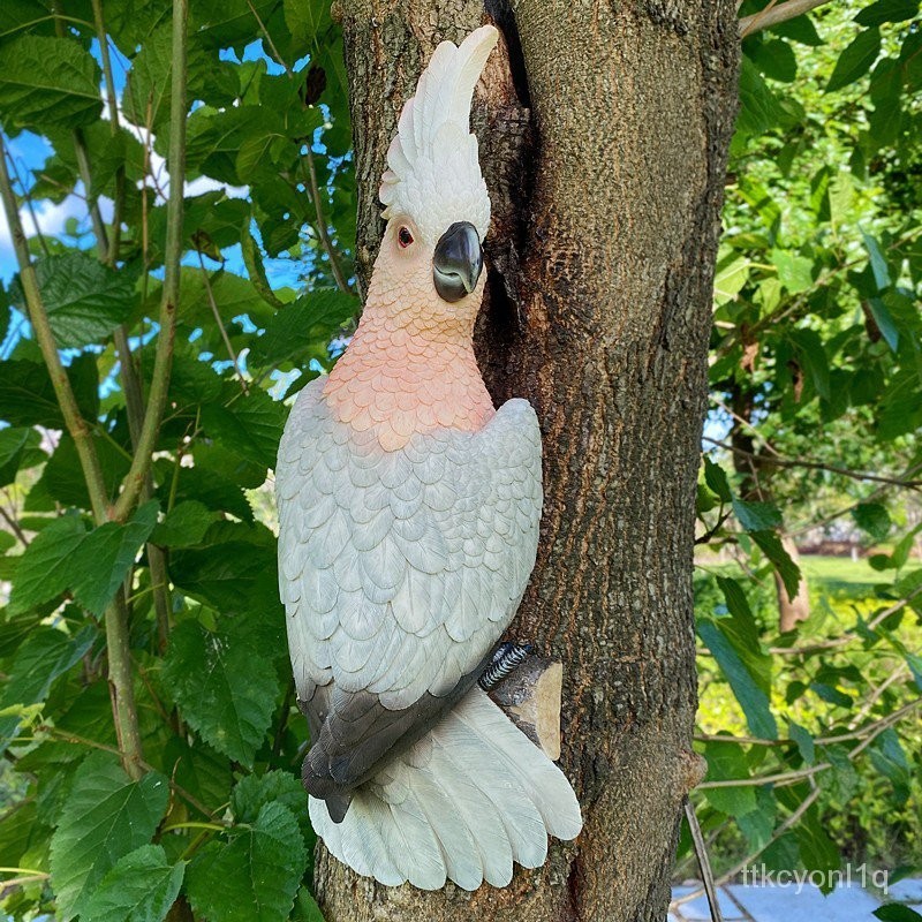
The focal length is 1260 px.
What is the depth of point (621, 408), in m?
0.481
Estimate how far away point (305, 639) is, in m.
0.453
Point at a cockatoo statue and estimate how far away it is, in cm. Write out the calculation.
Position in the image: (414, 544)
Edges: (414, 883), (441, 46)
Apparent span = sqrt((441 - 414)^2 + (883 - 46)^2) = 837 px
Physical span: about 30.5 cm
Depth = focal length * physical span / apparent span = 1260 * 30.5 / 837 = 45.9 cm
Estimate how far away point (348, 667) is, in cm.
44.0
